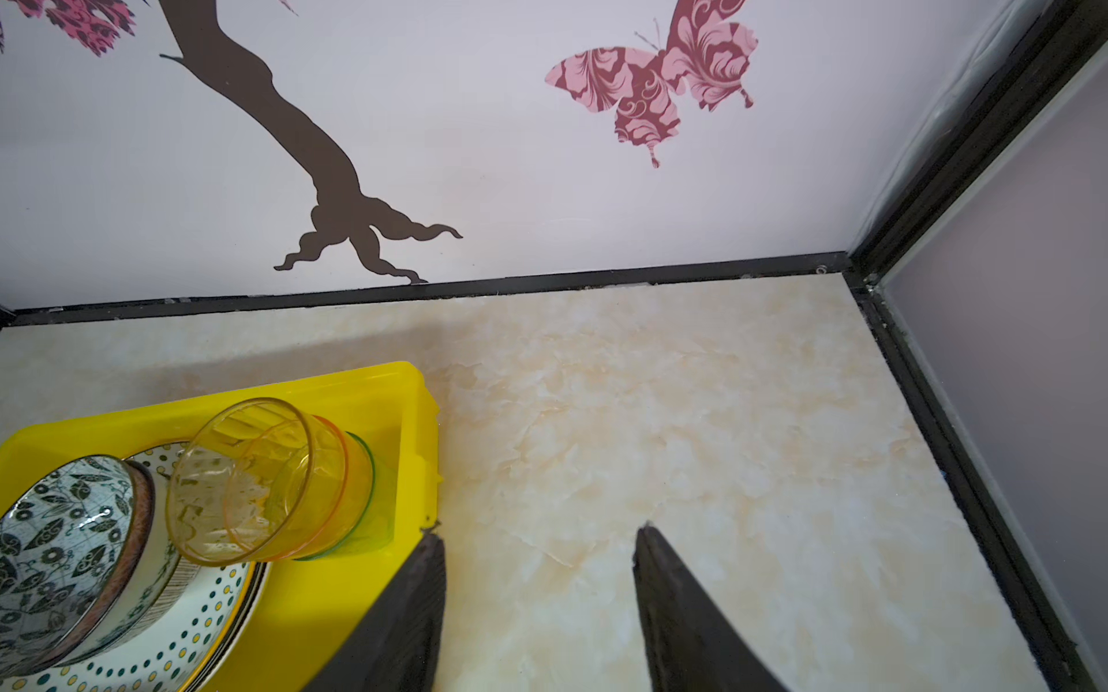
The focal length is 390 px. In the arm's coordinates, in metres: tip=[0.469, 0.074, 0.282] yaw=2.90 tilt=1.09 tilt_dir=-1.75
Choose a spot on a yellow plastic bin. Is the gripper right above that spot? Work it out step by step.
Yellow plastic bin: pixel (317, 597)
Going straight down, the gripper lands at: (573, 600)
Error right in the image ≈ -0.215 m
Error up in the image ≈ 0.005 m
Image right, in the arm's axes = (cos(yaw), sin(yaw)) = (cos(2.90), sin(2.90)) = (-0.971, 0.239)
Image up, in the arm's axes = (-sin(yaw), cos(yaw)) = (-0.239, -0.971)
Move = error right × image right + error up × image up = -0.215 × (-0.971, 0.239) + 0.005 × (-0.239, -0.971) = (0.208, -0.056) m
Target = tip + move = (0.469, 0.074) + (0.208, -0.056) = (0.677, 0.018) m
Distance to move = √(0.208² + (-0.056)²) = 0.215 m
Lined up (within 0.02 m)? 0.215 ≥ 0.02, so no
